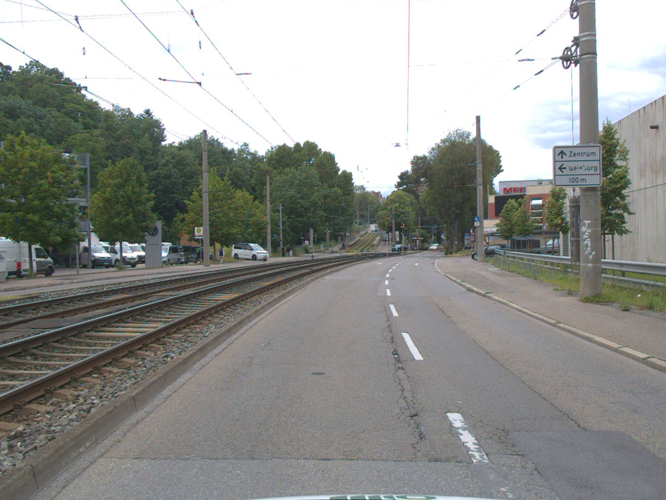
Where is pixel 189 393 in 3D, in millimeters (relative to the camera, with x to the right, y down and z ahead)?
(-1499, 1434, 7084)

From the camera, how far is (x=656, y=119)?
29.9 m

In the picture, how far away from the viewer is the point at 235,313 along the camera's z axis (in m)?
14.8

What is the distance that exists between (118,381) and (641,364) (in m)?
6.69

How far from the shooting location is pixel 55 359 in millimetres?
9539

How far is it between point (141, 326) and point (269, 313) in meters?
3.08

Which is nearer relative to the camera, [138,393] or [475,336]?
[138,393]

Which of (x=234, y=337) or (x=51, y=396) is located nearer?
(x=51, y=396)

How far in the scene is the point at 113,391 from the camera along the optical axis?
6.81 metres

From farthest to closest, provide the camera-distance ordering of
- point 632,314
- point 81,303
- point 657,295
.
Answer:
1. point 81,303
2. point 657,295
3. point 632,314

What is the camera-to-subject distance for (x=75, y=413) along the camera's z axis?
19.5 ft

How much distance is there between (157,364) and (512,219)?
51.6 meters

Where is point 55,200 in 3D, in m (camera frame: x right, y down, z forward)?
(-16.66, -2.85, 40.65)

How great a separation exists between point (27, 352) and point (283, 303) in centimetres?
850

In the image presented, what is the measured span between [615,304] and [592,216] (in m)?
10.3

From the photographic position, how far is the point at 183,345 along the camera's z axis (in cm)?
1005

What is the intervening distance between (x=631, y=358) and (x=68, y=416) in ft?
24.4

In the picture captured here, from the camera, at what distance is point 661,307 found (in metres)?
14.3

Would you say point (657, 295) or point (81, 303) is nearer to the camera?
point (657, 295)

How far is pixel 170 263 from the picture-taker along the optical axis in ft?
185

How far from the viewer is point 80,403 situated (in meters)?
6.37

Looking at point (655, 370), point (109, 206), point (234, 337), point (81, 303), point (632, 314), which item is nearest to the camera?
point (655, 370)

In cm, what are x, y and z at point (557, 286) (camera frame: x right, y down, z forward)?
(759, 115, 2250)
